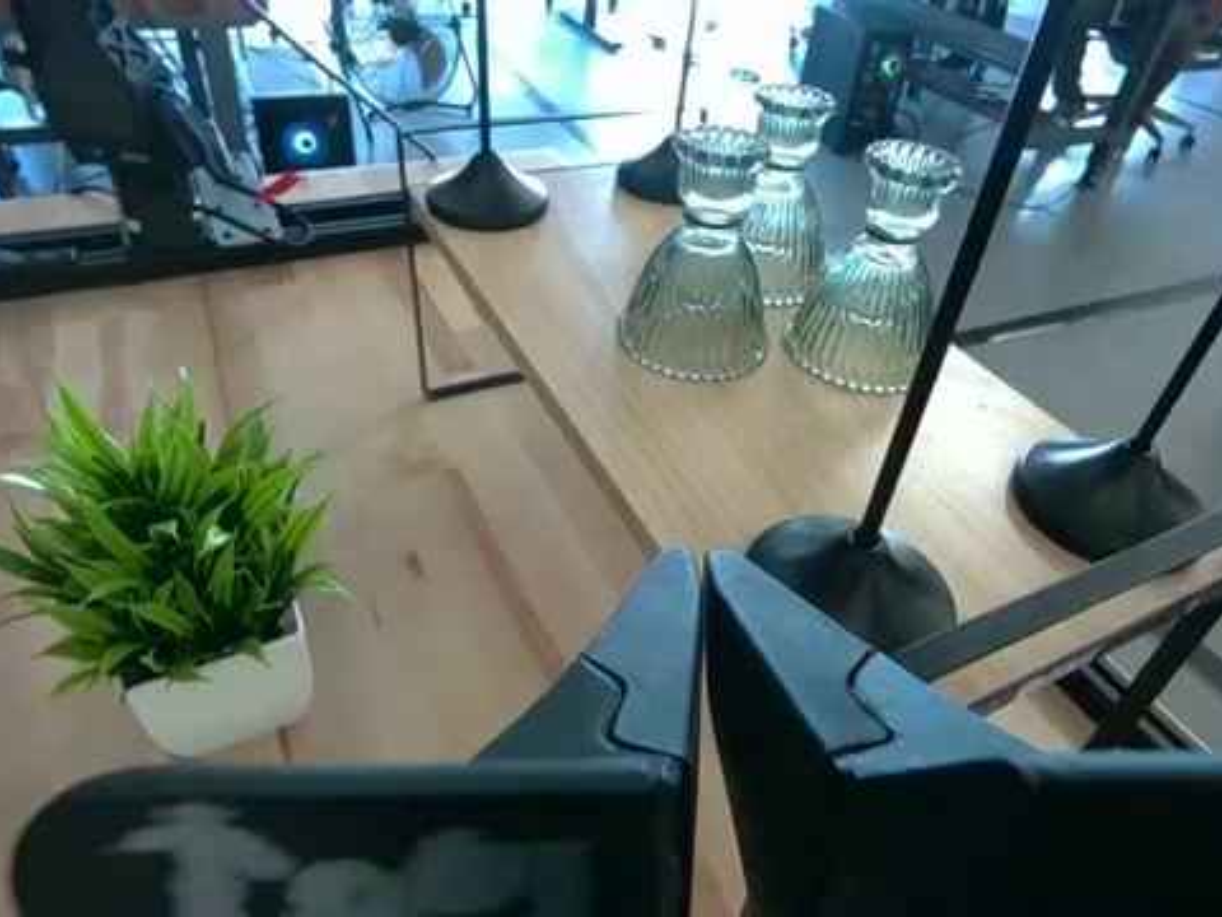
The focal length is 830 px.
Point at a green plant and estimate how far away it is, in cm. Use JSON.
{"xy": [159, 564], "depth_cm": 28.3}
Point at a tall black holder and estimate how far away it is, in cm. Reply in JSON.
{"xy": [1095, 492], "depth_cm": 28.9}
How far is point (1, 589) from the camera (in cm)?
40.9
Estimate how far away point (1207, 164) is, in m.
3.701
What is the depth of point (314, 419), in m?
0.537
